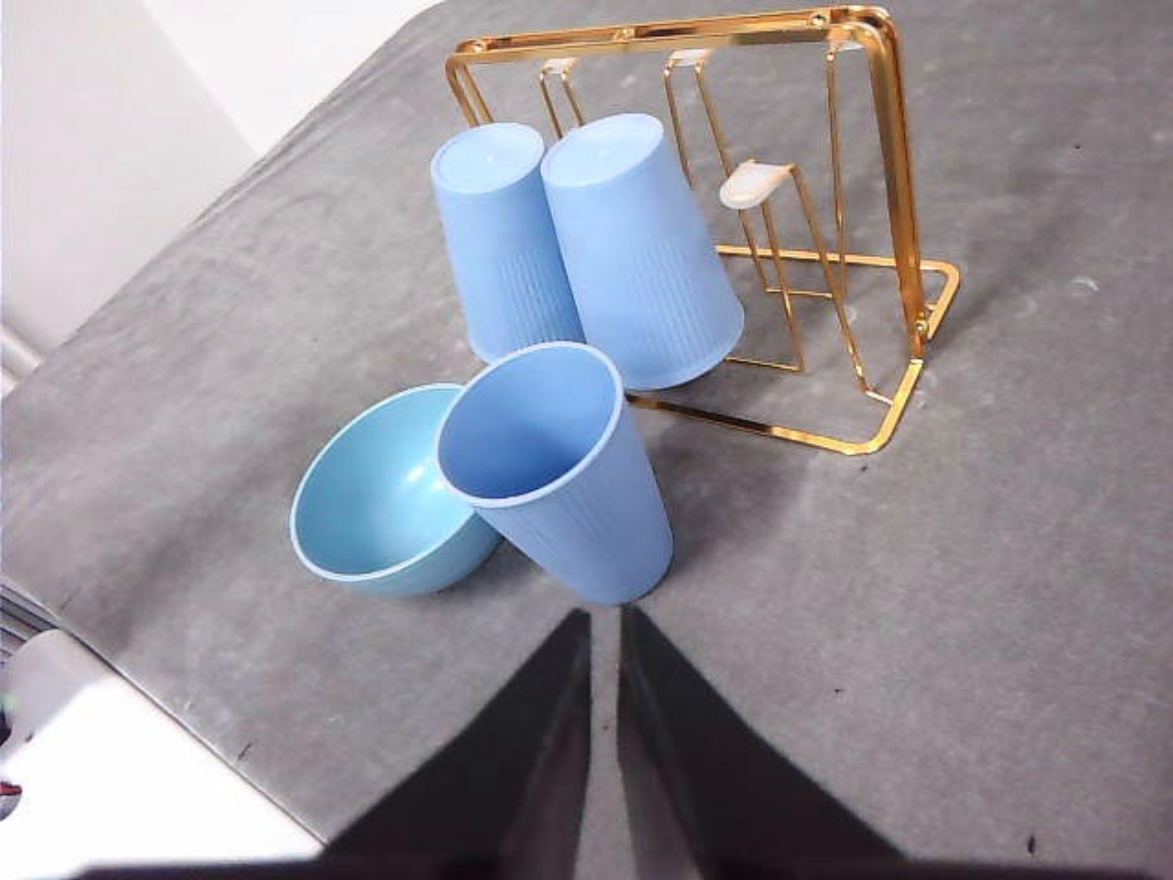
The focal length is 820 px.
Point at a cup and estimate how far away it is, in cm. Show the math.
Position in the image: (539, 444)
Edge pixels: (506, 357), (594, 602)
Size in pixels = sqrt((594 - 506)^2 + (602 - 357)^2) = 260 px
Actual size ≈ 11.9 cm
Depth = focal length * actual size / size in pixels = 820 * 11.9 / 260 = 37.5 cm
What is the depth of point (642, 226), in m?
0.353
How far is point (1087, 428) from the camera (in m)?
0.352
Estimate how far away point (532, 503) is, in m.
0.302
